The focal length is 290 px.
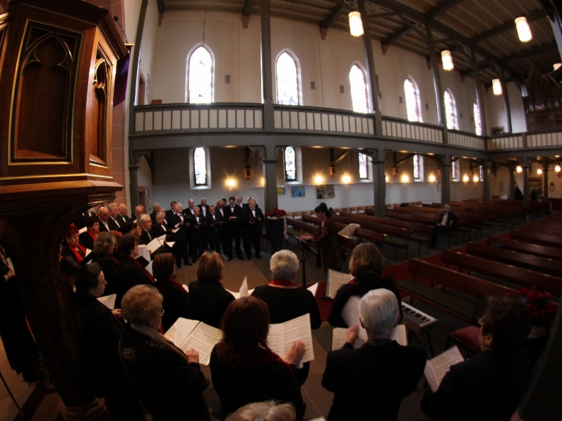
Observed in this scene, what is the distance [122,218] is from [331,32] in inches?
457

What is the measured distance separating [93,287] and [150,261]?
211 centimetres

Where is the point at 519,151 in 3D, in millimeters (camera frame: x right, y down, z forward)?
(11670, -2918, 14256)

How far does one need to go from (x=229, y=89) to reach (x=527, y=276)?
1010 cm

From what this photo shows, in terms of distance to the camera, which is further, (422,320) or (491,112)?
(491,112)

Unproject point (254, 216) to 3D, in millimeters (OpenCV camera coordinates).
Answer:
(-643, 130, 7132)

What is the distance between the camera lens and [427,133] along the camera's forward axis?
12105mm

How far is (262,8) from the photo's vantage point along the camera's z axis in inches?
332

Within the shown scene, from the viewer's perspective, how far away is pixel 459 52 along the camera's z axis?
48.5ft

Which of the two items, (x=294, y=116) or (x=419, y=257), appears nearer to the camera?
(x=419, y=257)

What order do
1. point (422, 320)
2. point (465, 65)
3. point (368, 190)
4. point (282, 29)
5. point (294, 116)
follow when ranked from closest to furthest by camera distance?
point (422, 320), point (294, 116), point (282, 29), point (368, 190), point (465, 65)

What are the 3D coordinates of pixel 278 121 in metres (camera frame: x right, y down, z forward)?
(-0.08, -2.68, 8.80)

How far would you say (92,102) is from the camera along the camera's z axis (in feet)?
4.19

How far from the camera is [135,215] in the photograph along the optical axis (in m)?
6.58

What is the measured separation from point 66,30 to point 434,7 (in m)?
14.2

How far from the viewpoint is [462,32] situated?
1322 cm

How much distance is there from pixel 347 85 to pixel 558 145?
10207mm

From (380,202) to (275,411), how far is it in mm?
10304

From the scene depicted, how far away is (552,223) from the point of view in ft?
26.4

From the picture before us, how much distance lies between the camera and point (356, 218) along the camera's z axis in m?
9.11

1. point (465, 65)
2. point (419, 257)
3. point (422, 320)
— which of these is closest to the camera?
point (422, 320)

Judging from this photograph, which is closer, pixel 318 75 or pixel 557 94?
pixel 318 75

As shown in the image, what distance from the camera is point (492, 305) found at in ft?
5.01
